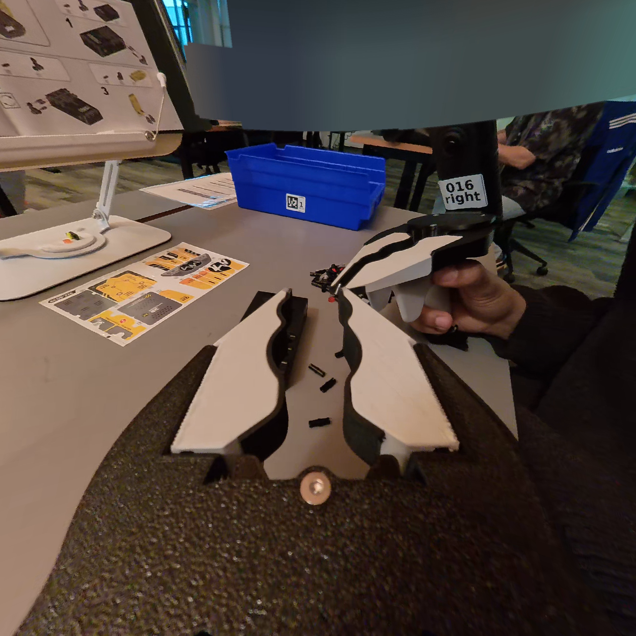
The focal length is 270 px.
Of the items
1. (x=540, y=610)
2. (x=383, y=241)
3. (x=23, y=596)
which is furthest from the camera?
(x=383, y=241)

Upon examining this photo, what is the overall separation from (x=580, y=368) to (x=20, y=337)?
0.50m

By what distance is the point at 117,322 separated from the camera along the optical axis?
27.1cm

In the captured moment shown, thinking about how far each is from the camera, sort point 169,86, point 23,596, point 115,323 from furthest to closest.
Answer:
point 169,86 → point 115,323 → point 23,596

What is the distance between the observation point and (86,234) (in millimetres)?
389

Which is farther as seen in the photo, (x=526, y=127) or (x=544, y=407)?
(x=526, y=127)

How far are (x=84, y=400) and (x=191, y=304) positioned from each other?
0.13 metres

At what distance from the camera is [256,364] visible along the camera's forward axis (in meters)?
0.09

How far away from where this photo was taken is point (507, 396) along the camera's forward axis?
23.9 cm

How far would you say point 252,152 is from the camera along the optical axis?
58.2 centimetres

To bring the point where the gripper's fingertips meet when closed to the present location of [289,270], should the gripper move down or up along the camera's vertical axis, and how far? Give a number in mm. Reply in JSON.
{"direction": "up", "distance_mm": 53}

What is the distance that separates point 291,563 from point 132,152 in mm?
431

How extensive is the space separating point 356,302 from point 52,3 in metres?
0.43

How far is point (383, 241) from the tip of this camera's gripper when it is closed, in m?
0.11

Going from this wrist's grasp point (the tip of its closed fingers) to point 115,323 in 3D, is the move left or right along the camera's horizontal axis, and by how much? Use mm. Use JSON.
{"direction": "left", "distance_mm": 205}

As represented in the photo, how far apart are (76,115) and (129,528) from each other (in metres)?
0.40

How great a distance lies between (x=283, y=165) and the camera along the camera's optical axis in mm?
481

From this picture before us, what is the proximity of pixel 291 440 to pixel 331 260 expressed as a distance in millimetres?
289

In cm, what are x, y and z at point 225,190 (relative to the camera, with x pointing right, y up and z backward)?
(-23.0, 31.9, -66.6)

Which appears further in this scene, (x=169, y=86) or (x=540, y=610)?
(x=169, y=86)

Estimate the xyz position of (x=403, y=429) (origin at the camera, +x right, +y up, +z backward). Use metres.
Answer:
(0.022, -0.028, -0.067)

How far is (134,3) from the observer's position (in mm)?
320

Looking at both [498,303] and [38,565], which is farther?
[498,303]

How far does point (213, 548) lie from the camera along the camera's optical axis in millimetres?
44

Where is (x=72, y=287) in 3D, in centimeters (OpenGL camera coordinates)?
(-28.4, 3.5, -30.9)

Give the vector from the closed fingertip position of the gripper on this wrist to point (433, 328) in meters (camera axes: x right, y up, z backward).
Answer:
(0.110, -0.025, -0.103)

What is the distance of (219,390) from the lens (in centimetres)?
7.7
